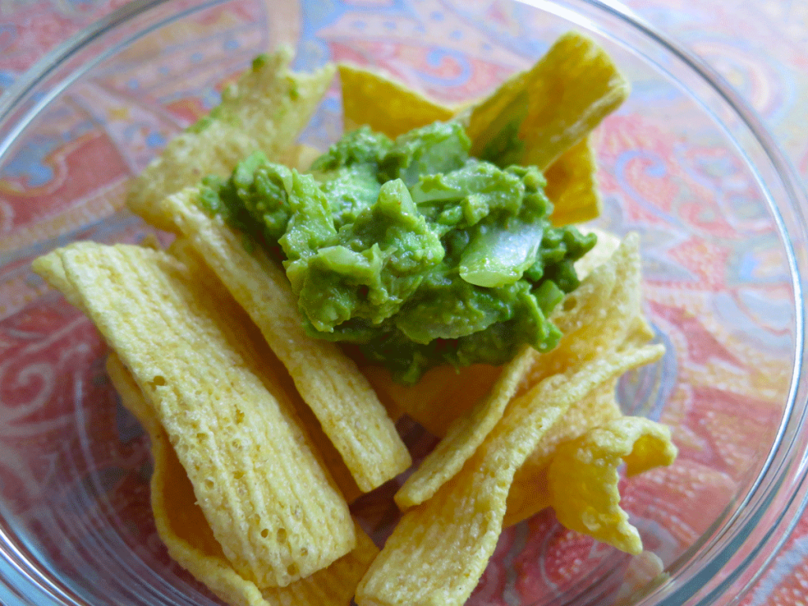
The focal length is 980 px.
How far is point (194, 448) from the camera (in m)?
0.123
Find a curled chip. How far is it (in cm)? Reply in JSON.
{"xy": [213, 407], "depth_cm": 12.5}
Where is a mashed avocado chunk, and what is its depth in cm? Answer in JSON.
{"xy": [409, 248], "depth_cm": 12.4}
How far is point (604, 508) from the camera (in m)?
0.130
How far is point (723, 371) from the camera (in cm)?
16.0
